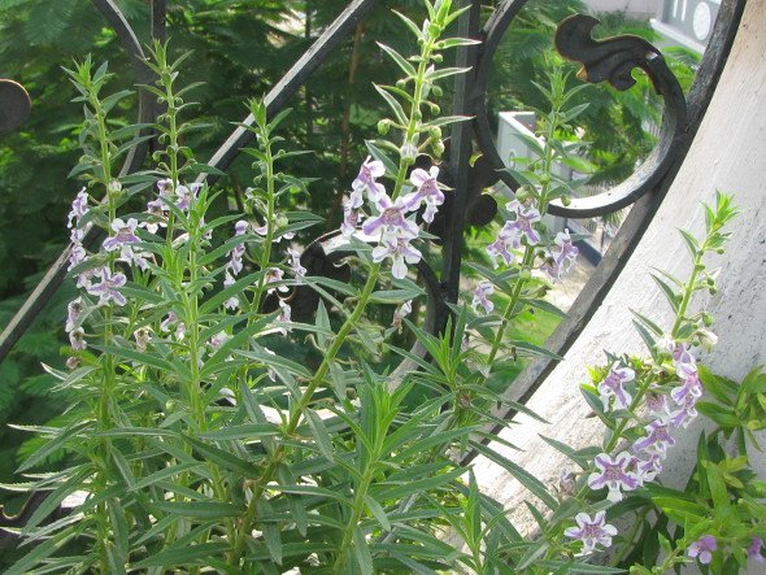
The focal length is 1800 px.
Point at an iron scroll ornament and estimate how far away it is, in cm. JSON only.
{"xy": [597, 70], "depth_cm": 108.8}
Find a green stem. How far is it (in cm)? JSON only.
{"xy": [299, 412], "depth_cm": 89.5}
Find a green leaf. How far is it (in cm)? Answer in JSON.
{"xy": [185, 554], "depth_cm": 90.6}
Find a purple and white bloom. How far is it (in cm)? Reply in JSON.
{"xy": [592, 531], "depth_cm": 94.5}
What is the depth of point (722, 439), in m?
1.13
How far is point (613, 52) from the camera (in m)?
1.09
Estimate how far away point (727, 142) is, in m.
1.12
